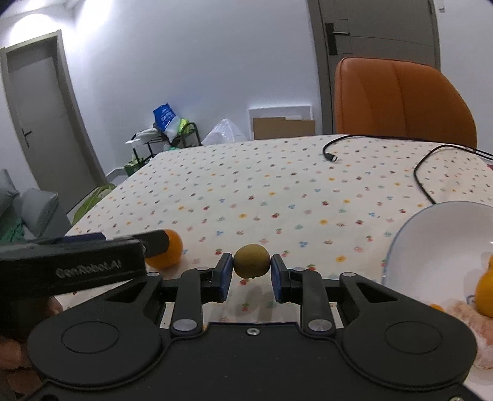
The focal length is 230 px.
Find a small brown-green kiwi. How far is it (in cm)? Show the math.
Location: (252, 258)
Opposite edges: (251, 244), (251, 277)
Size in pixels = 277 - 244 = 33 px
Physical size ≈ 2.1 cm
Distance from the camera = focal length × physical size / size in pixels = 230 × 2.1 / 33 = 14.6 cm
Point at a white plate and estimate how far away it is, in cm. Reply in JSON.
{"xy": [439, 254], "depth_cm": 14.1}
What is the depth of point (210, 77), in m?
1.53
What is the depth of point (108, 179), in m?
2.41
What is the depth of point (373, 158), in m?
0.32
